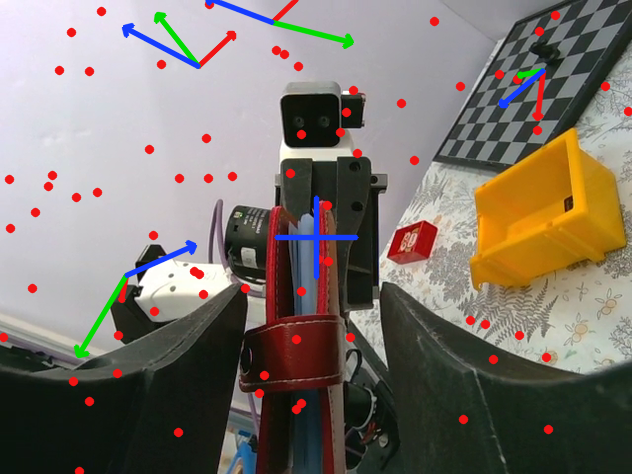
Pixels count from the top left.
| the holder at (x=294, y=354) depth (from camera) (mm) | 118 |
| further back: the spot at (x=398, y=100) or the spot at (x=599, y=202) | spot at (x=398, y=100) |
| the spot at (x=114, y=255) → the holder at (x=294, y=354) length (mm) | 810 |
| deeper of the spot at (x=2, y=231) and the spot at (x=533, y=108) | spot at (x=2, y=231) |
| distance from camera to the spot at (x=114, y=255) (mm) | 811 |
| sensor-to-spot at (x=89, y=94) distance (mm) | 756 |
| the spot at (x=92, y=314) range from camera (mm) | 823 |
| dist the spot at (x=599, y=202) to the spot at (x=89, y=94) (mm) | 857 |
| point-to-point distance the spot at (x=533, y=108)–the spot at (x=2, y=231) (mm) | 994 |
